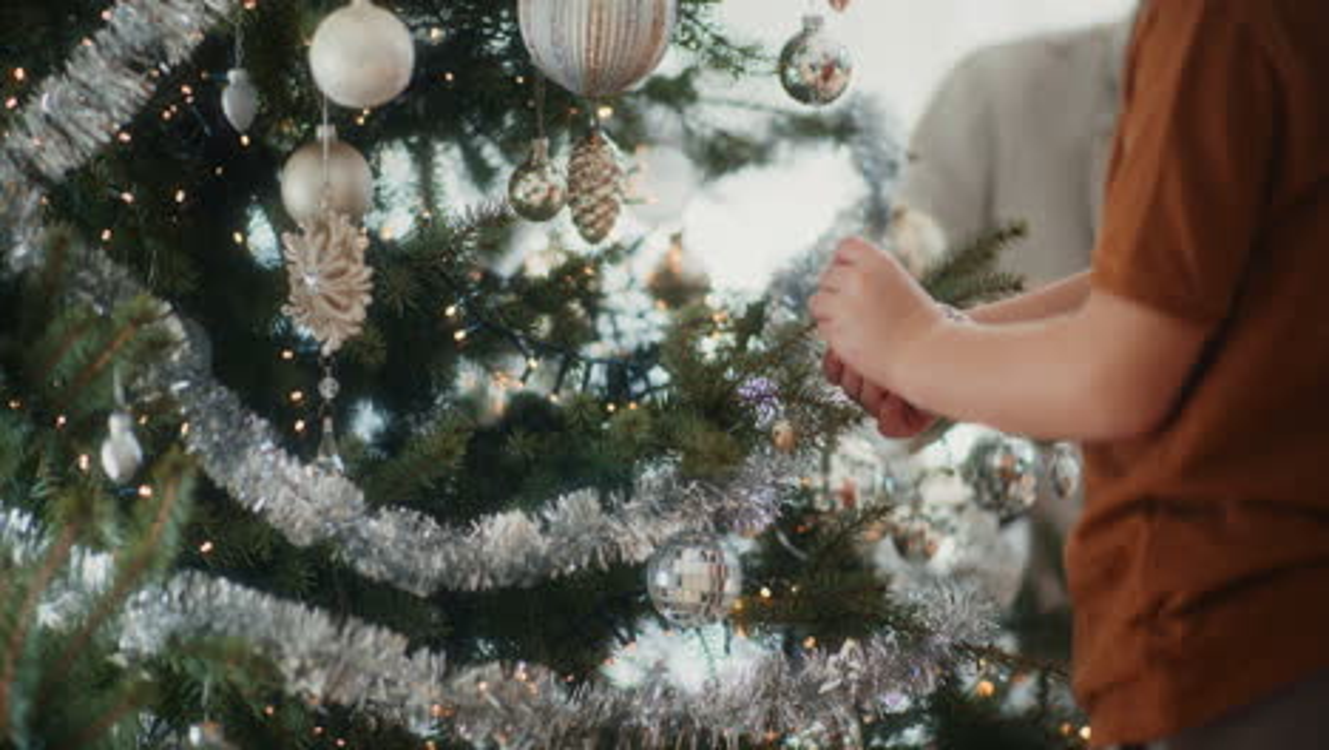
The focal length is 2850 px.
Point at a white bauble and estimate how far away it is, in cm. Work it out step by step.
Pixel: (339, 180)
Endpoints: (282, 180), (373, 180)
Size in pixels = 373 - 282 = 91 px
True size ~ 7.0 cm
Depth = focal length * true size / size in pixels = 2850 * 7.0 / 91 = 219.2 cm
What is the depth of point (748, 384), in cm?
226.9
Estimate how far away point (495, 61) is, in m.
2.528
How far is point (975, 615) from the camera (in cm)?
242.8
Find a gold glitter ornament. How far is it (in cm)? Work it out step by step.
Pixel: (327, 279)
Endpoints: (325, 211), (330, 353)
Size in pixels = sqrt((330 - 325)**2 + (353 - 211)**2) = 142 px
True size ~ 10.5 cm
Depth = focal length * true size / size in pixels = 2850 * 10.5 / 142 = 210.7 cm
